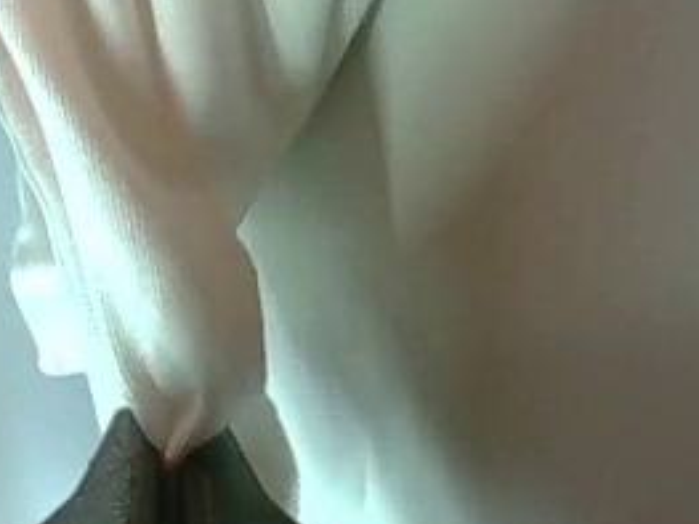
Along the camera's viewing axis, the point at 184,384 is 12.3 cm out.
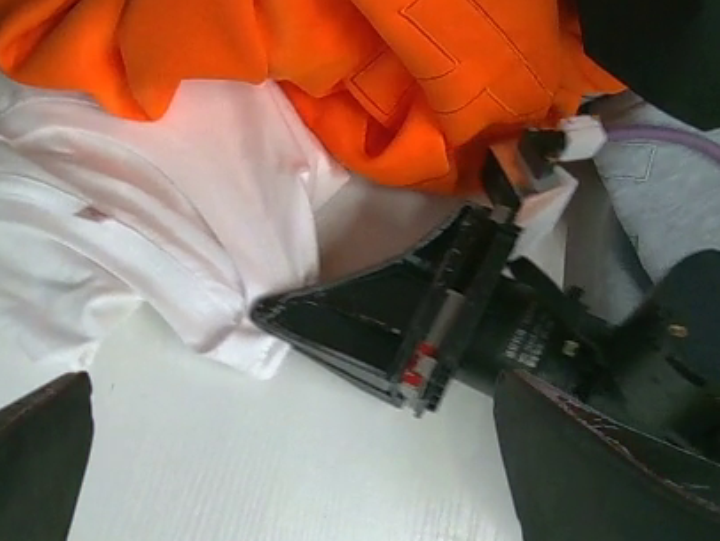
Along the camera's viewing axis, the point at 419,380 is 31.2 cm out.
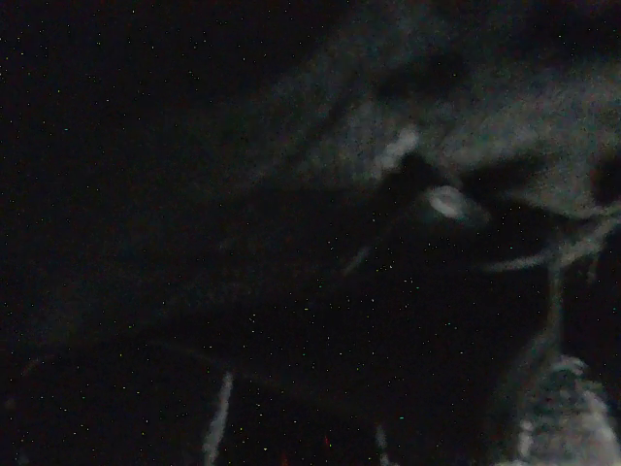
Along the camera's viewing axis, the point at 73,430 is 3.0 cm out.
